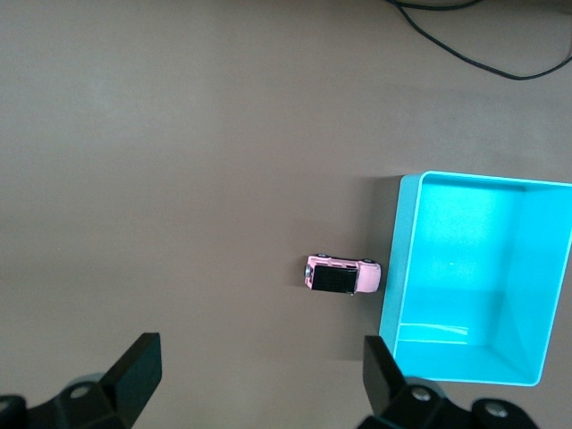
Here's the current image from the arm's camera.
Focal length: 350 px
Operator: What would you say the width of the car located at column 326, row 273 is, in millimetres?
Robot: 56 millimetres
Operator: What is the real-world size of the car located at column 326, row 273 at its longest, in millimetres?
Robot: 128 millimetres
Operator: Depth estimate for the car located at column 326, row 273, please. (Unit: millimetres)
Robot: 555 millimetres
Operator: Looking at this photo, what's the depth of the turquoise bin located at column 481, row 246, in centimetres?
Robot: 60.2 centimetres
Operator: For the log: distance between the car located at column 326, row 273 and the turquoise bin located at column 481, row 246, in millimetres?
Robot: 284 millimetres
